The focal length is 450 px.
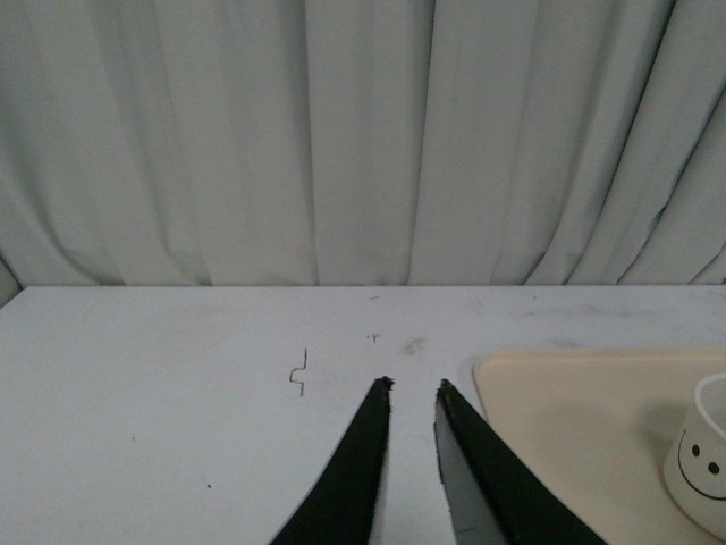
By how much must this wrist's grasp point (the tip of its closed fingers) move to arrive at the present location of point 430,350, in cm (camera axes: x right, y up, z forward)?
(6.6, -5.7, 39.9)

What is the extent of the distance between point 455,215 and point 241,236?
0.260 meters

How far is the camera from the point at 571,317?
1.818ft

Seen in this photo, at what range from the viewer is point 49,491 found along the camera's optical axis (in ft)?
1.168

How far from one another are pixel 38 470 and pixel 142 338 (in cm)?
17.5

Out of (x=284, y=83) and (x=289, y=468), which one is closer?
(x=289, y=468)

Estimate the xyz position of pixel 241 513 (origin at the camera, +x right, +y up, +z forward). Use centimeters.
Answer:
(-9.2, -17.7, 33.9)

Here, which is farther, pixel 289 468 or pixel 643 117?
pixel 643 117

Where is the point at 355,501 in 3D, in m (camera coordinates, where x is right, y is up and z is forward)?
(-0.001, -0.032, 0.064)

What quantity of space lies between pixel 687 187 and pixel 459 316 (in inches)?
11.61

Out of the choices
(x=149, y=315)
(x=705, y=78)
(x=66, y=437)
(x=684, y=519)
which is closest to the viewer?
(x=684, y=519)

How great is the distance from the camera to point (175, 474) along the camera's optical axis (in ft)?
1.213

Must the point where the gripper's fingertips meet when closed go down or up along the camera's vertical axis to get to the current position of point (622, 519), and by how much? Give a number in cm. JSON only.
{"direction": "down", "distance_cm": 15.6}

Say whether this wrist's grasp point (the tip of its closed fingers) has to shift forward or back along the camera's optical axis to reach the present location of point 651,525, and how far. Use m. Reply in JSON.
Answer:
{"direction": "forward", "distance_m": 0.225}

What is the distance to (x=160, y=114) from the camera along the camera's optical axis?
0.473 m

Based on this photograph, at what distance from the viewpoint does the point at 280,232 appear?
0.553m

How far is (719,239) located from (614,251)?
128mm

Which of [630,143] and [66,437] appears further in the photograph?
[630,143]

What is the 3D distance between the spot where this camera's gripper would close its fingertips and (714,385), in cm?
36.0

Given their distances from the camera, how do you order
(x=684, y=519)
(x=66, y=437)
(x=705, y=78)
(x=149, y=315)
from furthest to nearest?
(x=149, y=315), (x=705, y=78), (x=66, y=437), (x=684, y=519)

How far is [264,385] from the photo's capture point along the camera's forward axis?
456 mm

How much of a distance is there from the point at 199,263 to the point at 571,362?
462 mm

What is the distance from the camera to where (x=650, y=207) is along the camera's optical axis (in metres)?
0.525

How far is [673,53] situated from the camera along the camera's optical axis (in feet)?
1.411

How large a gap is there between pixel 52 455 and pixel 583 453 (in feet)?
1.489

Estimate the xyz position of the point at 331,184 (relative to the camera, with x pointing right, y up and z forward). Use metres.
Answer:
(-0.034, 0.106, 0.508)

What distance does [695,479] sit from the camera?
0.314 m
